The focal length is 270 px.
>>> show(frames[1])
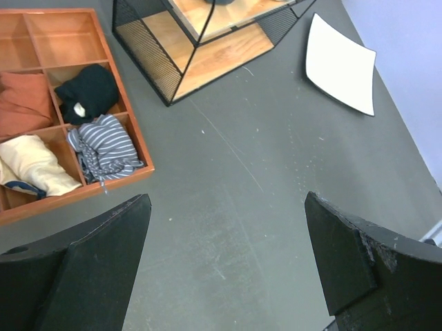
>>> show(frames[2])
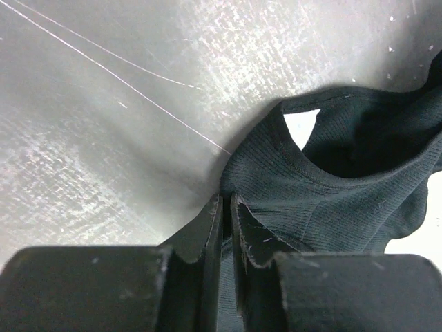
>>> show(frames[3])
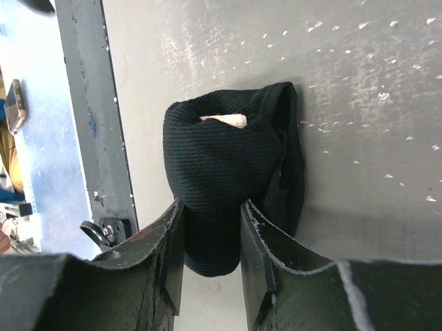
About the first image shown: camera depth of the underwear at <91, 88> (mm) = 350
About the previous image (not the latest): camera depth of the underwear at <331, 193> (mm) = 151
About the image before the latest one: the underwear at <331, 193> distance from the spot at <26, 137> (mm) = 150
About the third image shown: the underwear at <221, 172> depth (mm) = 122
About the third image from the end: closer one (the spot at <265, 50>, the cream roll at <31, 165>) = cream roll at <31, 165>
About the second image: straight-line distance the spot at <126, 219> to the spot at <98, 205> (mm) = 16
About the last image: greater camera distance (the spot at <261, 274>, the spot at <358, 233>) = spot at <358, 233>
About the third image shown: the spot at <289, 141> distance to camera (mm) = 138
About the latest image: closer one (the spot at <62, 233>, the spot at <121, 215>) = spot at <121, 215>
